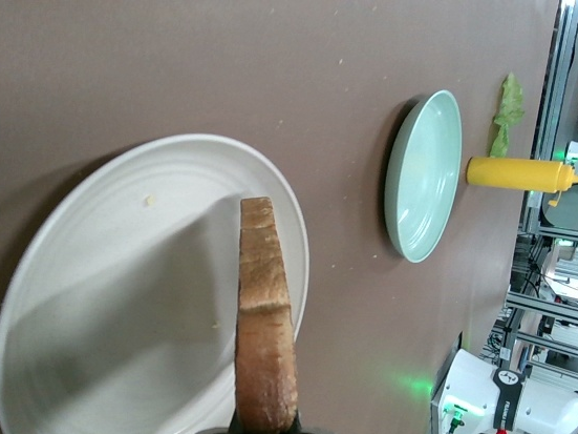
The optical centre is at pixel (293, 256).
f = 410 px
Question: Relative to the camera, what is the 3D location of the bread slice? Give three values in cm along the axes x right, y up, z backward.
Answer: [-0.8, -3.6, -11.7]

